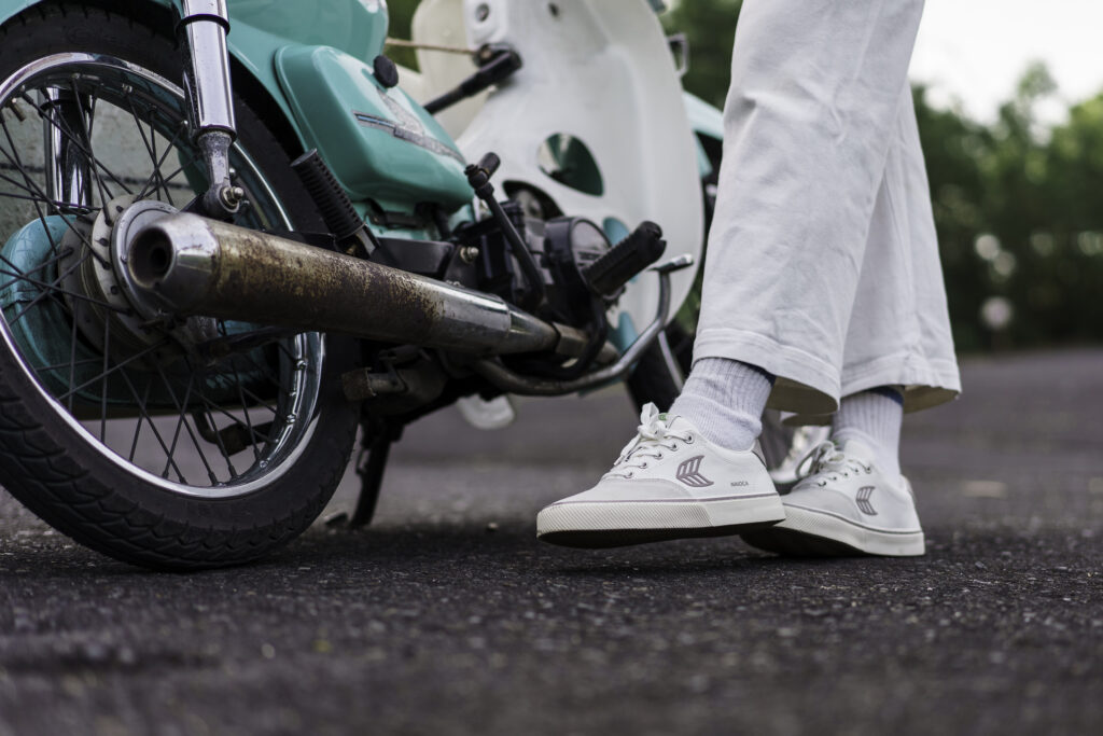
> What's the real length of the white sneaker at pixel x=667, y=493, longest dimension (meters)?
approximately 0.26 m
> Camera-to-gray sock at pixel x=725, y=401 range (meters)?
approximately 1.96 m
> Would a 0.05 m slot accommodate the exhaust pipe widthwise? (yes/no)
no
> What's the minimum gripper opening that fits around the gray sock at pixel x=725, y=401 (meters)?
approximately 0.10 m
